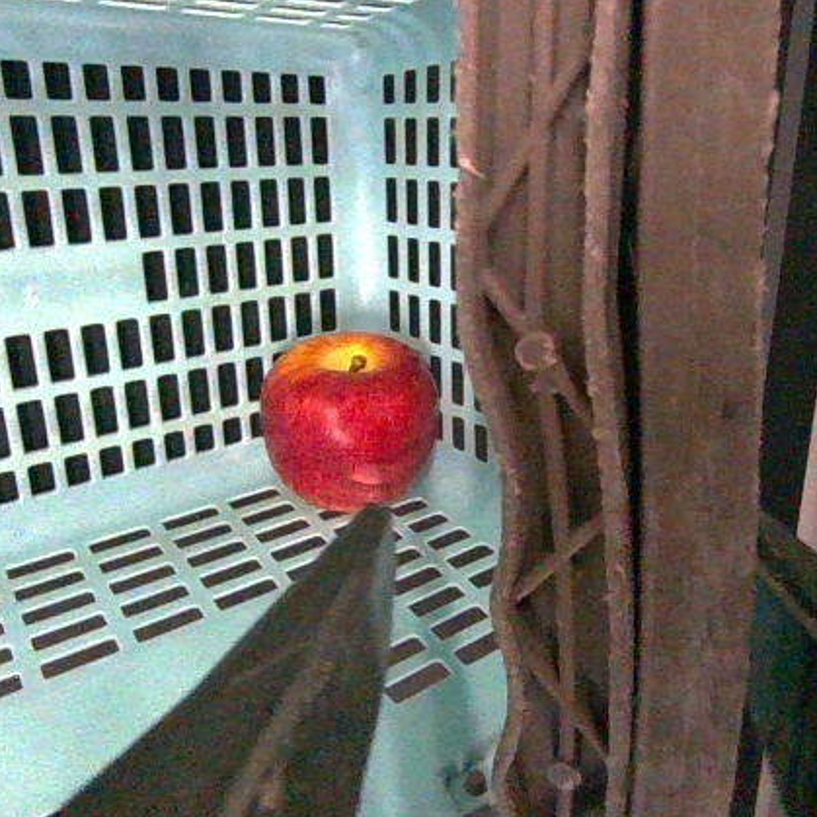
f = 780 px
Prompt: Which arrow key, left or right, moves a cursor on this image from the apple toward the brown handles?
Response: Right.

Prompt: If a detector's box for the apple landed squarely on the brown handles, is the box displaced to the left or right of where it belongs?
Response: Right.

